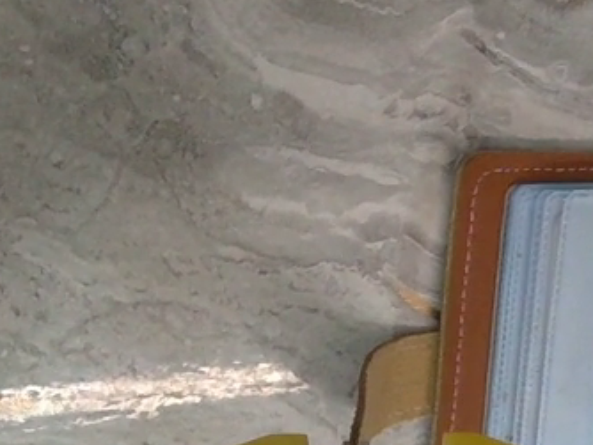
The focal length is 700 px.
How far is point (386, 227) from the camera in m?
0.148

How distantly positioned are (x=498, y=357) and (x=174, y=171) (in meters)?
0.081

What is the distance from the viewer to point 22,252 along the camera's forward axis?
0.438ft

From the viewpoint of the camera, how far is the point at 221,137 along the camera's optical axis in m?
0.135

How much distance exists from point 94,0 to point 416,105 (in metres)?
0.064

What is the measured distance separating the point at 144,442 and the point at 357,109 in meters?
0.082

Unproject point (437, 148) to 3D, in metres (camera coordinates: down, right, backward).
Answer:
(-0.016, 0.030, -0.146)

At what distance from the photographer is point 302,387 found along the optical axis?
6.06 inches

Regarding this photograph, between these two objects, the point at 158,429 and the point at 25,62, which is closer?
the point at 25,62

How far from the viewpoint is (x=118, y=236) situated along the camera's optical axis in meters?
0.136

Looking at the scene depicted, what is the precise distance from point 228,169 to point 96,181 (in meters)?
0.024

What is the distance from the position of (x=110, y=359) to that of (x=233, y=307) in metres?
0.026

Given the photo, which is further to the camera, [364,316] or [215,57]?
[364,316]

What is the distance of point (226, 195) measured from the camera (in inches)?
5.47

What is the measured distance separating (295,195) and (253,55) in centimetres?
2.9

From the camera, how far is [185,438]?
151mm

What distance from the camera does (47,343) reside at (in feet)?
0.456

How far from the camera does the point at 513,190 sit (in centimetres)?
14.7

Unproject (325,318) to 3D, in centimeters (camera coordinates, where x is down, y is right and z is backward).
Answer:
(2.1, 0.7, -15.1)

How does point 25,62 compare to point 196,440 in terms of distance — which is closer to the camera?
point 25,62

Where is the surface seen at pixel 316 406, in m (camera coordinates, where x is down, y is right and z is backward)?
(0.041, 0.005, -0.156)
